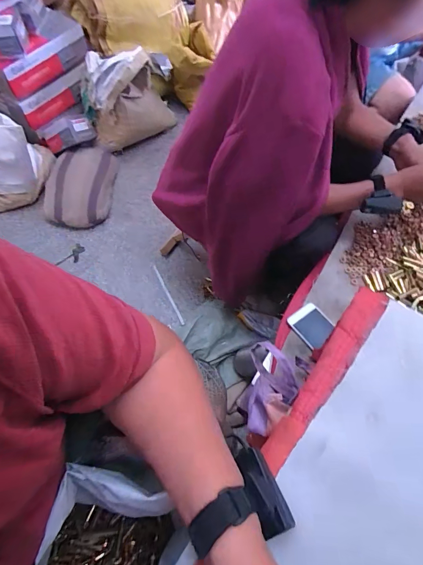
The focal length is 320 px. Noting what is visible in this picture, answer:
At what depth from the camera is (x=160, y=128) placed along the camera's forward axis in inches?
60.37

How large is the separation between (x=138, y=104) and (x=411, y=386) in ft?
4.755

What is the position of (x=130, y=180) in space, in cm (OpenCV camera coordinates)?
(-35.7, -45.0, 141.0)

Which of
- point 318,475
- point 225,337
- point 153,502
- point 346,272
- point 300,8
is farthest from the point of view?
point 225,337

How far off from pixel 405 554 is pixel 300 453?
0.380ft

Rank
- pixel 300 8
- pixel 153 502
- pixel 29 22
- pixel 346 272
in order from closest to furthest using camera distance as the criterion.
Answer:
pixel 153 502
pixel 300 8
pixel 346 272
pixel 29 22

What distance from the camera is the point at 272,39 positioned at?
0.531 m

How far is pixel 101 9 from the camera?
1.403 metres

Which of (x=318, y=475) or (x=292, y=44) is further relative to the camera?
(x=292, y=44)

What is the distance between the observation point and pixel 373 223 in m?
0.760

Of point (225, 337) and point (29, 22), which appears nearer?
point (225, 337)

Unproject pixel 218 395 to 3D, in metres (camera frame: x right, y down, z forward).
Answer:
(0.009, 0.148, 0.420)

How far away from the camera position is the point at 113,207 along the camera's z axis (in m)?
1.327

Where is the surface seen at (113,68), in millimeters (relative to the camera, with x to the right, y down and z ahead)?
(-374, -812, 1217)

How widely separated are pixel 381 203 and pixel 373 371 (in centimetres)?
40.8

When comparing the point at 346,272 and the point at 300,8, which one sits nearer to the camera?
the point at 300,8

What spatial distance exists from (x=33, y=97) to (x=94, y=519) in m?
1.499

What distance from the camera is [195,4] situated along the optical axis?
1579 millimetres

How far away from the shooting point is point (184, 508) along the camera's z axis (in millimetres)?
272

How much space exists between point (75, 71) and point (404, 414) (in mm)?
1625

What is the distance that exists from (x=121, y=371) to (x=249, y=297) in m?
0.762

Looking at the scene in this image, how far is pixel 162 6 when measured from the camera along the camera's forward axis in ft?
4.874

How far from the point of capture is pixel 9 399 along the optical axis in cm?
21.8
